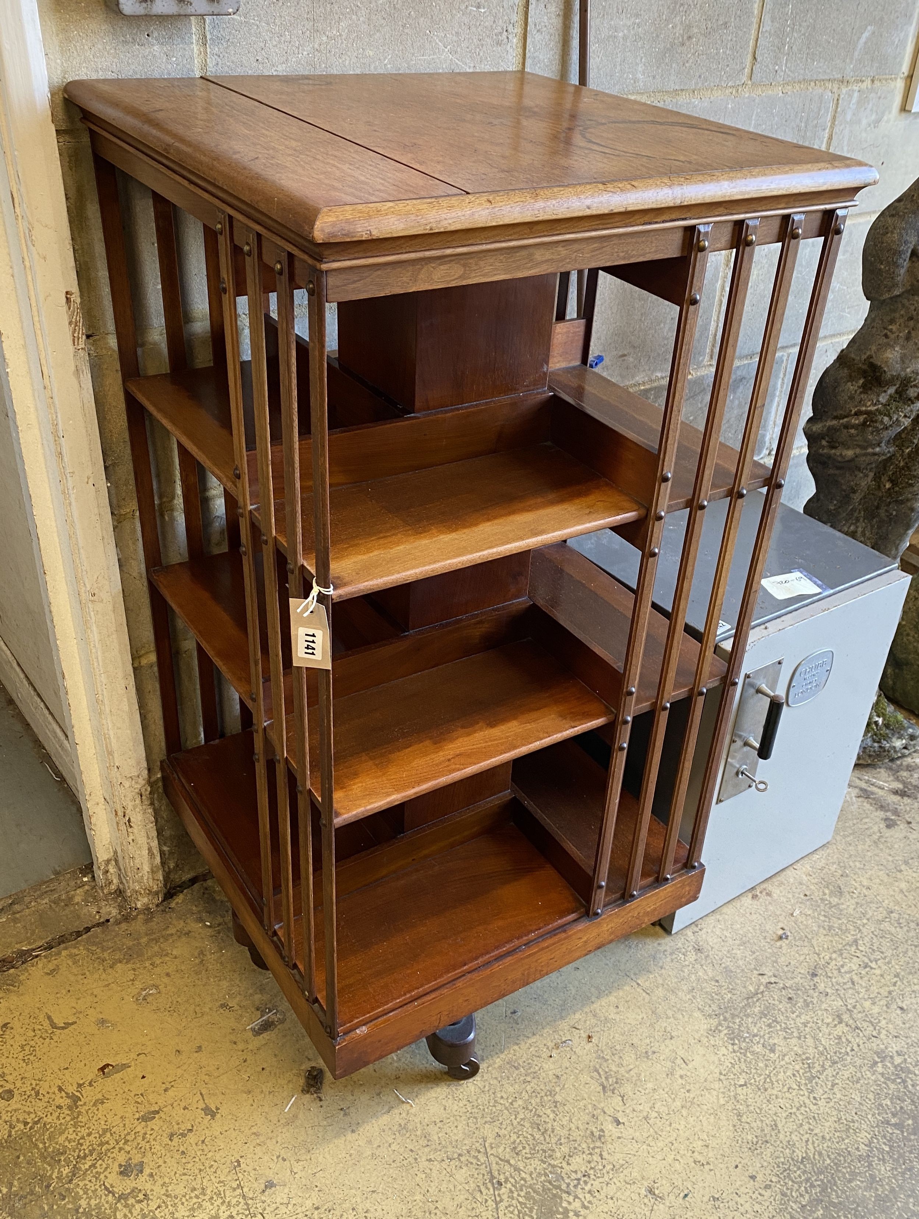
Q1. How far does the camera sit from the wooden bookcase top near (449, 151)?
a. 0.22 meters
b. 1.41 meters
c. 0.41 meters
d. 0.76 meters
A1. b

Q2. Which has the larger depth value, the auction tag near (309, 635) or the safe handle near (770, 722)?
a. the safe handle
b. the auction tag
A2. a

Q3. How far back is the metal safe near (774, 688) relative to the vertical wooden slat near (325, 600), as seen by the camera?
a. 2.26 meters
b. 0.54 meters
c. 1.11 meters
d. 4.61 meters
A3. b

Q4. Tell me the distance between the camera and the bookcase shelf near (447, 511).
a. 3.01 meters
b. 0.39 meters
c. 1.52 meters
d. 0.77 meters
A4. c

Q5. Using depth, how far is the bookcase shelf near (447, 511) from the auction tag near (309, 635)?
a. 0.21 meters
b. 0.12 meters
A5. a

